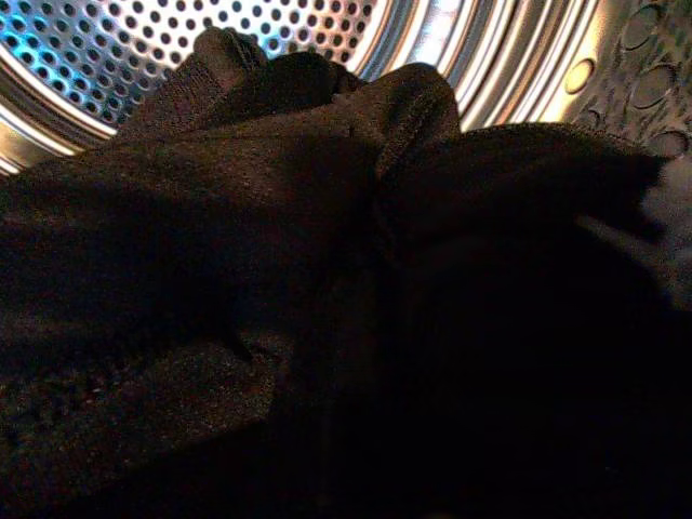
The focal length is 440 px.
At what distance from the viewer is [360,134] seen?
0.294 feet

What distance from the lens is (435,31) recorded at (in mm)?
348

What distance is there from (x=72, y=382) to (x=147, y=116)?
8.2 centimetres

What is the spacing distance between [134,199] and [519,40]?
0.330 metres

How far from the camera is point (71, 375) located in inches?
2.48

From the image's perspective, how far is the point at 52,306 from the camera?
60 millimetres

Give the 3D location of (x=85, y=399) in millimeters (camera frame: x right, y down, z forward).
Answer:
(-38, 21, 63)

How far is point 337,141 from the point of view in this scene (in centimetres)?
8.4

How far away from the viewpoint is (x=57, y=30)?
0.340 meters

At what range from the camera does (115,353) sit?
6.5cm

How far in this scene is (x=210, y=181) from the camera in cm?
6.5

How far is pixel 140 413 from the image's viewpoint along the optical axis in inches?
2.51

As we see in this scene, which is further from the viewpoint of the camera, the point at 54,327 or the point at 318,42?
the point at 318,42

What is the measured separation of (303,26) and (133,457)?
0.366 metres

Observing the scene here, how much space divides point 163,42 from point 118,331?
353 mm

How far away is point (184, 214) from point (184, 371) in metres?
0.024

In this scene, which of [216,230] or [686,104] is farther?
[686,104]

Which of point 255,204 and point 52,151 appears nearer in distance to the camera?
point 255,204

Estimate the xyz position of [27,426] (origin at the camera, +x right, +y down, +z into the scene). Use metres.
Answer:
(-0.043, 0.024, 0.060)

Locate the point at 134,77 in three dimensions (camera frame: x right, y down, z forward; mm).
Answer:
(-171, -143, 353)

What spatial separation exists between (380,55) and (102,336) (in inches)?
14.03
